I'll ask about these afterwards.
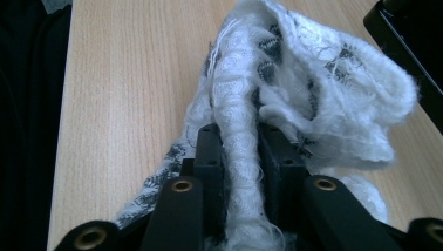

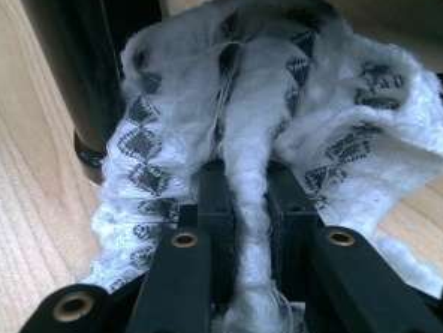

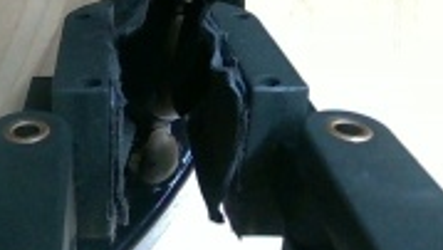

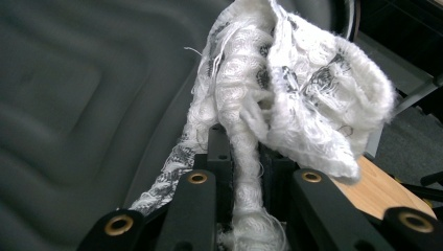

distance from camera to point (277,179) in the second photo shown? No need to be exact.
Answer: Roughly 0.09 m from the viewpoint.
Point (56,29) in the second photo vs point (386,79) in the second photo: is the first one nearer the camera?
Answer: Yes
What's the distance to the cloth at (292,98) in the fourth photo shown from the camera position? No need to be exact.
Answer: Maybe 0.08 m.
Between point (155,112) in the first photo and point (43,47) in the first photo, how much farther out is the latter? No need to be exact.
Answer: The gap is 0.11 m.
